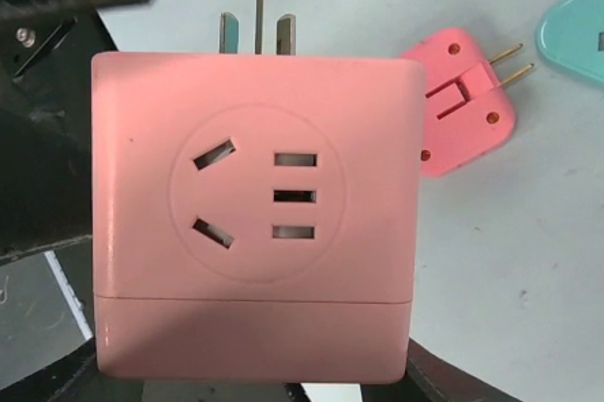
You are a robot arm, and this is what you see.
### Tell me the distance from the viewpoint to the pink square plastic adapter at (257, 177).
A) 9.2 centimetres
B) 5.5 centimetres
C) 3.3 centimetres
A) 9.2 centimetres

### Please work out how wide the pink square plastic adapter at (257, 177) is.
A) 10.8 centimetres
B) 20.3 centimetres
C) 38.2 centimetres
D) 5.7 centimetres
D) 5.7 centimetres

